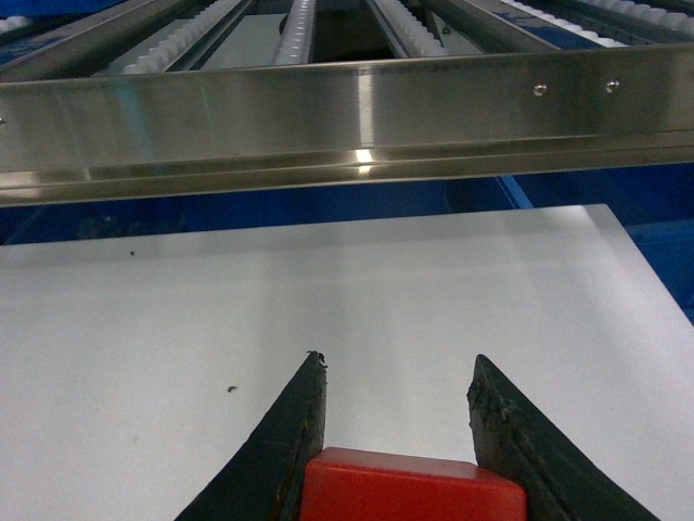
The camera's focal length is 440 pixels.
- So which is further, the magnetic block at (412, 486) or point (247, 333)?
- Point (247, 333)
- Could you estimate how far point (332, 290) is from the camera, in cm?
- About 40.7 centimetres
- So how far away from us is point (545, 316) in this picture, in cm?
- About 38.3 centimetres
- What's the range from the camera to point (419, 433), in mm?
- About 314 millimetres
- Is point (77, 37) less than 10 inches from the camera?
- No
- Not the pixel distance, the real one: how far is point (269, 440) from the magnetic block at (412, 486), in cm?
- About 2.4 centimetres
